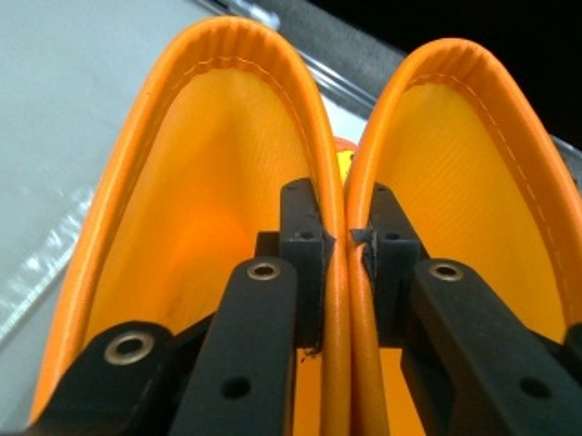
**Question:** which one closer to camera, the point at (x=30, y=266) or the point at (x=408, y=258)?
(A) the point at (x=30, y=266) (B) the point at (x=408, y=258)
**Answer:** (B) the point at (x=408, y=258)

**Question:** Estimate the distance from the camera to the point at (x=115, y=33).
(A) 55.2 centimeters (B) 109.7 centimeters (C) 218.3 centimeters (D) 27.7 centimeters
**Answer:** (A) 55.2 centimeters

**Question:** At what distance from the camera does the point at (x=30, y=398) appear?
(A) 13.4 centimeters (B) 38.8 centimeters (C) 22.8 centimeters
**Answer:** (B) 38.8 centimeters

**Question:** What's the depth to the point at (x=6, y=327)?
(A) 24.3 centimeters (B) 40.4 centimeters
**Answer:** (B) 40.4 centimeters

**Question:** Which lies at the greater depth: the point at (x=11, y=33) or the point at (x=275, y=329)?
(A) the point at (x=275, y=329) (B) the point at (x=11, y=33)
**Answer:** (B) the point at (x=11, y=33)

